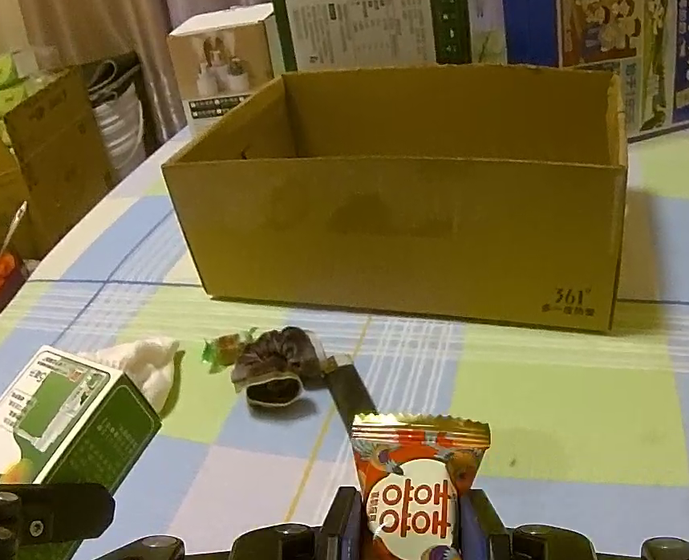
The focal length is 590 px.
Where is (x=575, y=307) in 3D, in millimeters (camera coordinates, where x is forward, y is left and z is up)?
(395, -159, -17)

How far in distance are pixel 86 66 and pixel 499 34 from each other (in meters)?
1.54

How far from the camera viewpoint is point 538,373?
1.250ft

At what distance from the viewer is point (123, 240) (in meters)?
0.65

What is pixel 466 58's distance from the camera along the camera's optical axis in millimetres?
576

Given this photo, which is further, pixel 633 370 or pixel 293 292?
pixel 293 292

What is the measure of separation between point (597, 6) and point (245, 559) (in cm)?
63.1

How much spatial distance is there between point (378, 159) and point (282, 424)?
18.2cm

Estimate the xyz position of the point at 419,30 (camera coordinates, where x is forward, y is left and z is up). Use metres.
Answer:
(0.572, -0.069, 0.255)

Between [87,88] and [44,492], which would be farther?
[87,88]

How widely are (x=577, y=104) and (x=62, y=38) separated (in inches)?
77.07

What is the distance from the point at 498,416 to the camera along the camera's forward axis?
1.170 feet

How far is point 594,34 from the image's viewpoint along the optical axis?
56.0cm

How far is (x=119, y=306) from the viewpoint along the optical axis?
1.785 ft

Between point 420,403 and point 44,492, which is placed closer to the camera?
point 44,492

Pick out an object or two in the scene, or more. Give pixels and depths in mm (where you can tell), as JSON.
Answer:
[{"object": "open brown cardboard box", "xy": [403, 228], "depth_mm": 407}, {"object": "dark scrunchie", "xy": [277, 359], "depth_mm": 383}, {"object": "dark flat strip", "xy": [351, 395], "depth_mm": 383}, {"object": "red snack packet", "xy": [417, 525], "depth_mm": 127}, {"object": "green-wrapped candy", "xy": [224, 350]}, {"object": "white cloth", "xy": [142, 361], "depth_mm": 407}]

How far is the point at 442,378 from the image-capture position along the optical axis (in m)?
0.39

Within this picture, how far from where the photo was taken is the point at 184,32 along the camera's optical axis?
2.214ft
